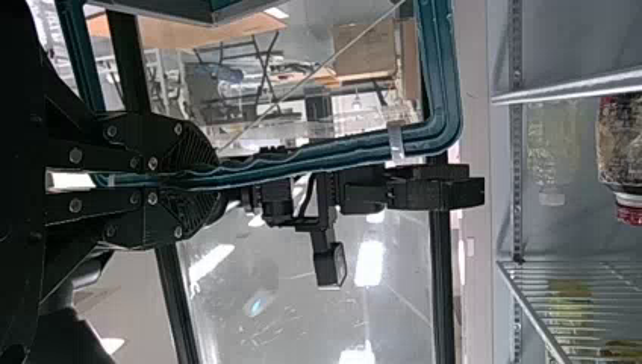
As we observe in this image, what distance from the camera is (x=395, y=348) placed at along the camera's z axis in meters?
0.711

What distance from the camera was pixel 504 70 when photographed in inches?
21.39

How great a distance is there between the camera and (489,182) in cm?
58.5

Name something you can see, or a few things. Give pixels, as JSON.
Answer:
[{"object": "glass pane", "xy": [402, 311]}]

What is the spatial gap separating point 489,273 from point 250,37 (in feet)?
2.109

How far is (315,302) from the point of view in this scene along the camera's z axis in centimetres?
71.6

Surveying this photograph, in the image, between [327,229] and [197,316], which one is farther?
[197,316]

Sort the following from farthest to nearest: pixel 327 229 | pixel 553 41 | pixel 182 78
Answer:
pixel 182 78, pixel 553 41, pixel 327 229

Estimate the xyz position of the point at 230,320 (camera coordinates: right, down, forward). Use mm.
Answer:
(-206, 320, 747)

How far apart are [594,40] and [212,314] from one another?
0.892 m

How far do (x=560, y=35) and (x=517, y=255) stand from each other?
377mm

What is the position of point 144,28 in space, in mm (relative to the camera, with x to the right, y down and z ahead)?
(-351, -304, 648)

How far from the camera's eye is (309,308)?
0.720m

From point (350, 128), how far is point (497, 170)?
277 mm

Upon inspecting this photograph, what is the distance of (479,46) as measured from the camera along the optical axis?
544 mm

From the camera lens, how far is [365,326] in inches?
28.01

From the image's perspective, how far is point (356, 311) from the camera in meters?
0.708
